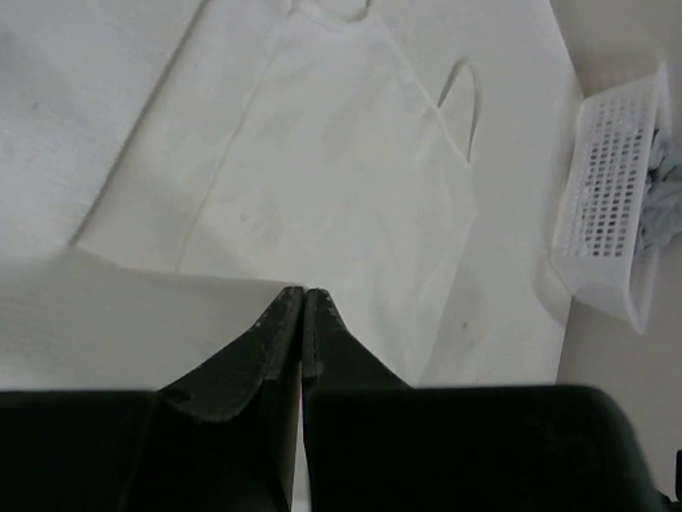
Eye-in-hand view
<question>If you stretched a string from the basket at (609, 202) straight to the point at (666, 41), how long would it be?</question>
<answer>The real-world distance between the basket at (609, 202) and the point at (666, 41) is approximately 227 millimeters.</answer>
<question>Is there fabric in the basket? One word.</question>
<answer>Yes</answer>
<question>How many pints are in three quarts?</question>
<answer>There are six pints in three quarts.</answer>
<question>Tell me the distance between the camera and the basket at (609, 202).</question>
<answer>The basket at (609, 202) appears at a camera distance of 700 millimeters.</answer>
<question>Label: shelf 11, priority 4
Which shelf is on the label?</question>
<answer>The label says shelf 11.</answer>
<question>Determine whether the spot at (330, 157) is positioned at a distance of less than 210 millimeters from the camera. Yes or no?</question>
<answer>No.</answer>
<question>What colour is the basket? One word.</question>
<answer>White</answer>
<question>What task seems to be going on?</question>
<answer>The gripper seems to be handling or folding white fabric laid out on a flat surface.</answer>
